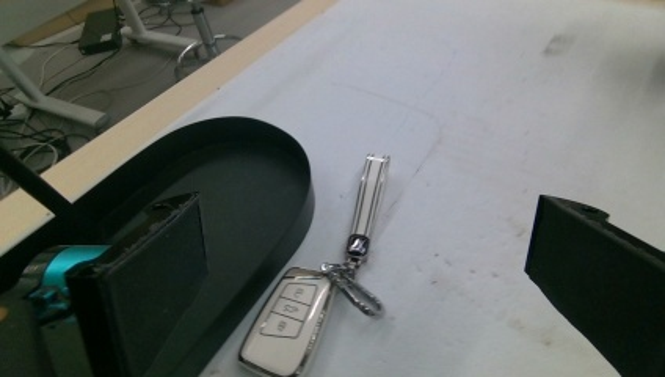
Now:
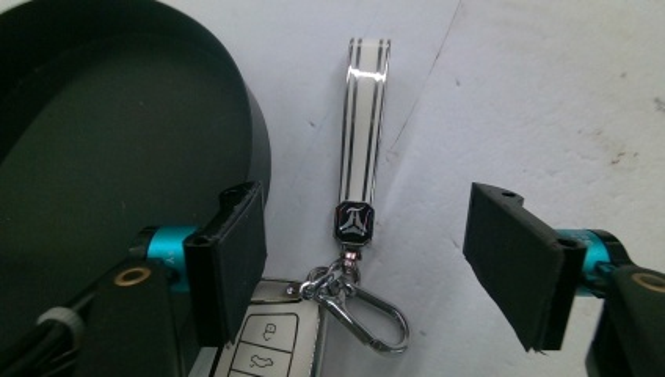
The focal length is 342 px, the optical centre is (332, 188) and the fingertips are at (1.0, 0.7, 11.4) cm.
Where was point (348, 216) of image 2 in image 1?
[354, 241]
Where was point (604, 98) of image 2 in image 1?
[513, 201]
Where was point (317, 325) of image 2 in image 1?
[328, 293]
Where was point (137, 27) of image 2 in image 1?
[254, 138]
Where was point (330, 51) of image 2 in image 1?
[356, 161]
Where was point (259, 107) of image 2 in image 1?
[312, 183]
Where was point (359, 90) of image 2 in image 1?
[368, 181]
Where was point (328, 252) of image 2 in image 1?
[341, 260]
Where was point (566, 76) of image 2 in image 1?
[492, 187]
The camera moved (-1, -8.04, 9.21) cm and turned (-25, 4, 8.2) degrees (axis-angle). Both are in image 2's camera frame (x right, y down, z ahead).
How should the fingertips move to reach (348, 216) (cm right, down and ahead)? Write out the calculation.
Same point in image 1: (354, 241)
Lens distortion: small
Without the rotation = (354, 241) rotated by (25, -4, -8.2) degrees = (327, 87)
Shift in y = 87 − 216 = -129 px
Pixels from centre = 87 − 188 = -101 px
Depth = (focal length × move down − pixels from centre × move ahead) ÷ shift = (342 × (-8.04) − (-101) × 9.21) ÷ (-129) = (-2749.68 − (-930.21)) ÷ (-129) = -1819.47 ÷ (-129) = 14.1 cm
Right of the camera = (x − centre x) × depth ÷ focal length = (348 − 332) × 14.1 ÷ 342 = 0.7 cm
Down from the camera = (y − centre y) × depth ÷ focal length = (216 − 188) × 14.1 ÷ 342 = 1.2 cm
From the fingertips = (right, down, depth) − fingertips = (0.7, 1.2, 14.1) − (1.0, 0.7, 11.4) = (-0.3, 0.5, 2.7) cm
If I closed now, would that point be between the fingertips? no
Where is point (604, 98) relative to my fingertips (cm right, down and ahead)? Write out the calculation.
Same point in image 1: (513, 201)
Lens distortion: small
Without the rotation = (513, 201) rotated by (25, -4, -8.2) degrees = (488, 20)
Shift in x = 488 − 604 = -116 px
Pixels from centre = 488 − 332 = 156 px
Depth = (focal length × move right − pixels from centre × move ahead) ÷ shift = (342 × (-1) − 156 × 9.21) ÷ (-116) = (-342 − 1436.76) ÷ (-116) = -1778.76 ÷ (-116) = 15.3 cm
Right of the camera ≈ 12.3 cm
Down from the camera ≈ -4.1 cm
From the fingertips = (right, down, depth) − fingertips = (12.3, -4.1, 15.3) − (1.0, 0.7, 11.4) = (11.3, -4.8, 3.9) cm
If I closed now, would that point be between the fingertips? no
